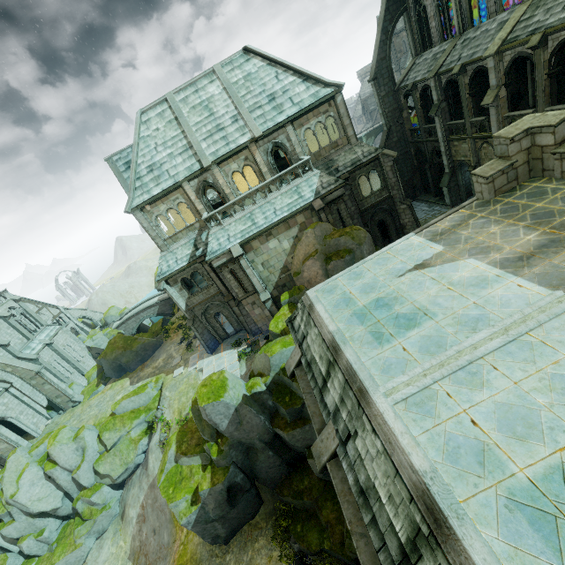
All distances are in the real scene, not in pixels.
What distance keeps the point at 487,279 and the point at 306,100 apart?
66.2 ft

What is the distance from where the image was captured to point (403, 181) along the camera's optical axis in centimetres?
3325

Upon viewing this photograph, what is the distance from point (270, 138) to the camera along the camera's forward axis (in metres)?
21.8

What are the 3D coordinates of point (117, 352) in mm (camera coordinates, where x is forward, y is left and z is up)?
(32312, 18832, -8028)

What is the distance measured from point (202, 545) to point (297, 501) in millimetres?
6482

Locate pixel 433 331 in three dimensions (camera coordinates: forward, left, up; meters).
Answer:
(6.50, -3.48, -1.13)

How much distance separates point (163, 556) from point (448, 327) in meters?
25.9

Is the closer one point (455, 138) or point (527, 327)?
point (527, 327)

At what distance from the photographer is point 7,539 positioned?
24.4m

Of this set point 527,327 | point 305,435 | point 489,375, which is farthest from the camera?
point 305,435

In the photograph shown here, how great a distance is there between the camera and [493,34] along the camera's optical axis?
64.3ft

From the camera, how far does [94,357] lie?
43281 millimetres

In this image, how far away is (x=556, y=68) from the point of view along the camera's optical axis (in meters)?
16.7

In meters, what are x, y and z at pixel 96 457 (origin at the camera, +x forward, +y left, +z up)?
(24.27, 15.96, -15.05)

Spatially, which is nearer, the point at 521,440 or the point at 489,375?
the point at 521,440

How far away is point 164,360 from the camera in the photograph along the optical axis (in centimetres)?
3077

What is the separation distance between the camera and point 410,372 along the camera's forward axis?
5898mm

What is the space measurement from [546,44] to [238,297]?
25026 mm

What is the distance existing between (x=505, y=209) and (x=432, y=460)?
812 cm

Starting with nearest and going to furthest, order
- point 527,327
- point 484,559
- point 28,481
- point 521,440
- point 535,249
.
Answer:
point 484,559, point 521,440, point 527,327, point 535,249, point 28,481

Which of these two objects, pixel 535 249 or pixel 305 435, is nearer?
pixel 535 249

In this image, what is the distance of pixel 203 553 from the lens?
16.3m

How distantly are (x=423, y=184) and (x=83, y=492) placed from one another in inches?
1813
